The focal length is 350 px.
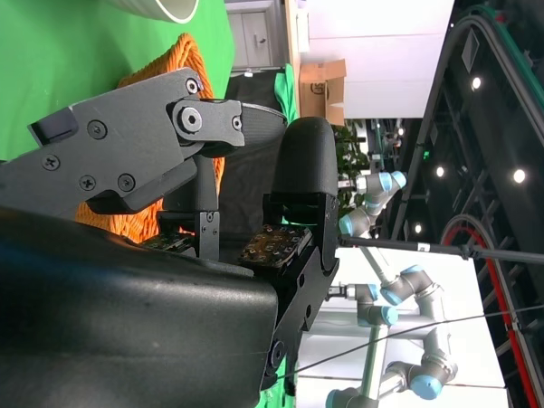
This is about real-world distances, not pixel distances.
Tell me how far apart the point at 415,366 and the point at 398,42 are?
158.4cm

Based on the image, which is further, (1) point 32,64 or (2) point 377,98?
(2) point 377,98

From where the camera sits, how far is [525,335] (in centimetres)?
226.1

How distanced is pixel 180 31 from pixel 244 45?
131.3 cm

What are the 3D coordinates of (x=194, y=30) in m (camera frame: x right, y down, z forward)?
(-0.127, -0.285, 0.580)

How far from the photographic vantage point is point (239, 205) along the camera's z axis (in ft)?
3.079

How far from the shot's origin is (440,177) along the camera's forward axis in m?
3.503

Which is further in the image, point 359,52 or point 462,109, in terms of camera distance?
point 462,109

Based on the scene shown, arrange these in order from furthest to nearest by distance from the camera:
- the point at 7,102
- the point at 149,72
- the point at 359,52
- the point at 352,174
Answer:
the point at 352,174 > the point at 359,52 > the point at 149,72 > the point at 7,102

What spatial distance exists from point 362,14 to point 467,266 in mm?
1585

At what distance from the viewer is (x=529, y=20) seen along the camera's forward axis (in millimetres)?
2567

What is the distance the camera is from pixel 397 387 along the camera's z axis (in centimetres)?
122.2

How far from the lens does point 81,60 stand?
1.071 ft

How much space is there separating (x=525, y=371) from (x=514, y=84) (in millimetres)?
1904

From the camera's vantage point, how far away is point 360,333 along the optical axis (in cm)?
178.3

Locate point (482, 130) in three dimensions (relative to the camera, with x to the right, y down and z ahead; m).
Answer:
(1.701, -0.591, 2.758)

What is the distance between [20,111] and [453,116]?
3445 mm

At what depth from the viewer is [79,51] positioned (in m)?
0.324

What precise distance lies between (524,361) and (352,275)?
1.275 meters

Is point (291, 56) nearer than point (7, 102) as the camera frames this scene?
No

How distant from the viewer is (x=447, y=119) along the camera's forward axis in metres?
3.400

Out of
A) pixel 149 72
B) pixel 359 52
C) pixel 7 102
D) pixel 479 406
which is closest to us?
pixel 7 102

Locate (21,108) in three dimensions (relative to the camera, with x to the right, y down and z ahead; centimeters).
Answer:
(-18.7, -7.2, 26.7)
